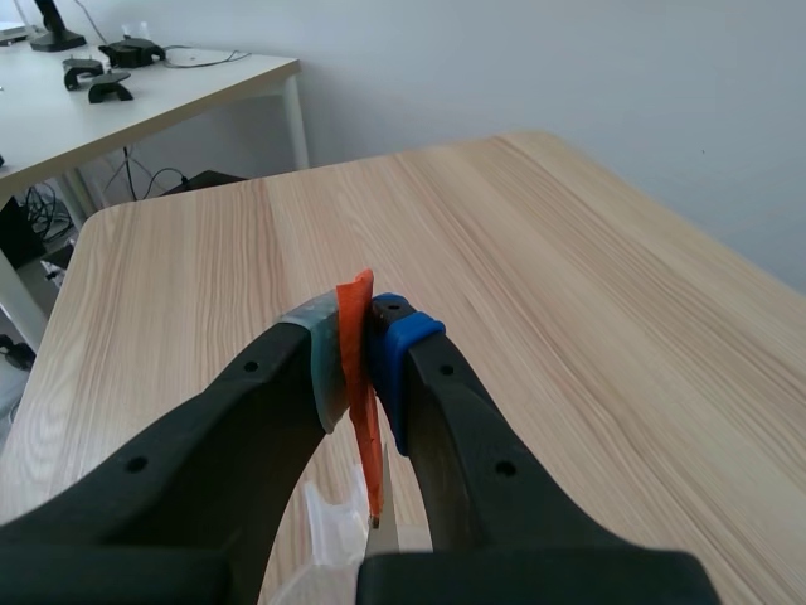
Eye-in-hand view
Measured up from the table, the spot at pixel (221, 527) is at 20 cm.
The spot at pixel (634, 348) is 0 cm above the table.
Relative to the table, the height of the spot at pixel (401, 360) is 20 cm.
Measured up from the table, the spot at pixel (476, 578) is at 23 cm.
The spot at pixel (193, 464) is 22 cm above the table.
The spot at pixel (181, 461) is 22 cm above the table.
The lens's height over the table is 28 cm.
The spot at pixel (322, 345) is 20 cm above the table.
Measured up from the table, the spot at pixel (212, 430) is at 22 cm.
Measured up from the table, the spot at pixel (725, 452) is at 0 cm.
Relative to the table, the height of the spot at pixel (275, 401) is 21 cm.
